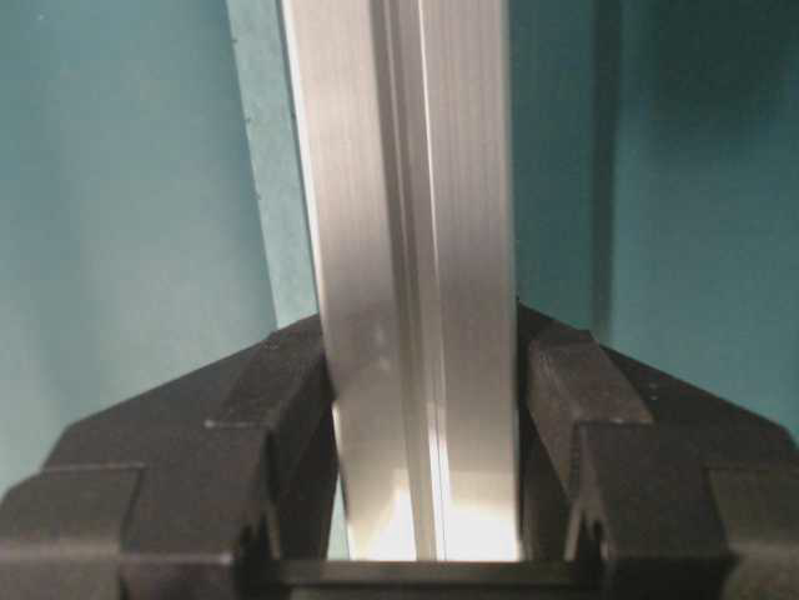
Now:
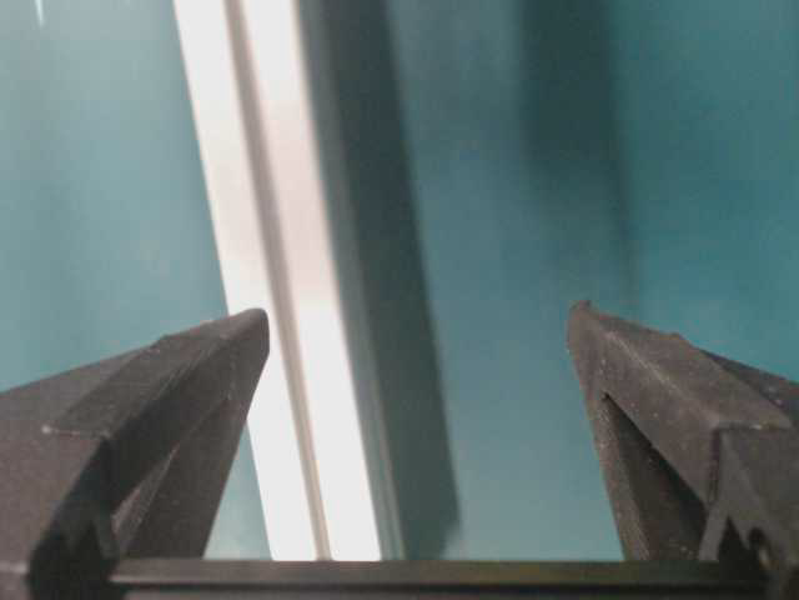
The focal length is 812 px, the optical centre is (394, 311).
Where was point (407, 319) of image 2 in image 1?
hidden
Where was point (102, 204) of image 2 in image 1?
[88, 31]
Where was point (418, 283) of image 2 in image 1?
hidden
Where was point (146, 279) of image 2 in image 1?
[149, 138]
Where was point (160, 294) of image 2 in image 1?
[167, 159]
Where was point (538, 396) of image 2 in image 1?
[629, 318]
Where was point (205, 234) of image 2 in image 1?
[228, 85]
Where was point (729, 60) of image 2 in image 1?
out of view
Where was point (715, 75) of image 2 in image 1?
out of view
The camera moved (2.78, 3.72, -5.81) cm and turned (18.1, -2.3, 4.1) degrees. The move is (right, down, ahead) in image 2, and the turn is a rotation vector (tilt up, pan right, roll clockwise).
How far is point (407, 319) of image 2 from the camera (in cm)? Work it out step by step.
Same point in image 1: hidden, so can't triangulate
Estimated depth ≈ 26.5 cm
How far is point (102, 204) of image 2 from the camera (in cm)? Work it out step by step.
Same point in image 1: (88, 31)
Lens distortion: small
Corrected for the turn = (88, 31) rotated by (-18.1, 2.3, -4.1) degrees = (130, 319)
Disparity in y = 319 - 204 = 115 px
Pixels from centre = 319 - 311 = 8 px
Depth = (focal length * move down - pixels from centre * move ahead) / disparity = (812 * 3.72 - 8 * (-5.81)) / 115 = (3020.64 - (-46.48)) / 115 = 3067.12 / 115 = 26.7 cm
